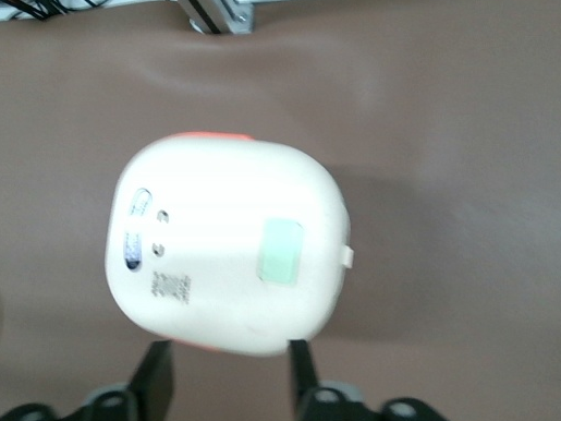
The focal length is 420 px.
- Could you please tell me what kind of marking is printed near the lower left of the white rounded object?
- A square, QR-like code
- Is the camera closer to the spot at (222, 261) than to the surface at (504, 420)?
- Yes
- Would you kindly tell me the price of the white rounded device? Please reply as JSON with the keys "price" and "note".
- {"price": null, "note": "The price can't be told from the photo."}
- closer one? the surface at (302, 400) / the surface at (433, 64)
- The surface at (302, 400)
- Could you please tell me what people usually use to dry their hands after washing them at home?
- A towel
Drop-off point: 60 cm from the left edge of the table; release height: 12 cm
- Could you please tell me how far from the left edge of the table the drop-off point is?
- 60 cm
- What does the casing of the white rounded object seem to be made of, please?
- It seems to be made of smooth, hard plastic.
